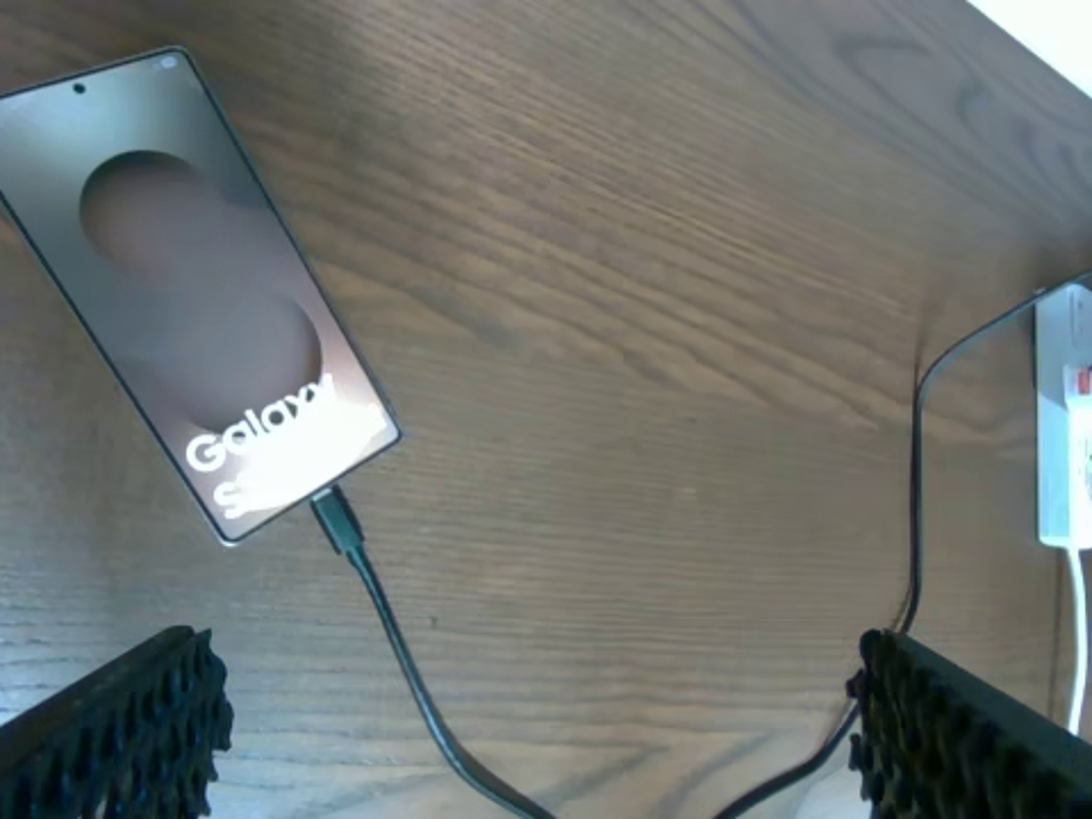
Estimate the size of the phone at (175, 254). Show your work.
Real size ≈ 16.1 cm
Opposite edges: (63, 78), (323, 485)
Size in the image = √((323 − 63)² + (485 − 78)²) = 483 px
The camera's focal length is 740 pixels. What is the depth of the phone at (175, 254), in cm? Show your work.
Distance from the camera = focal length × real size ÷ size in the image = 740 × 16.1 ÷ 483 = 24.7 cm
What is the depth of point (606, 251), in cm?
36.9
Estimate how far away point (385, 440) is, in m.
0.292
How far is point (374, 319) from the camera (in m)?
0.302
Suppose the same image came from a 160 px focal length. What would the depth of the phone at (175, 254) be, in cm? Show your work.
Distance from the camera = focal length × real size ÷ size in the image = 160 × 16.1 ÷ 483 = 5.3 cm
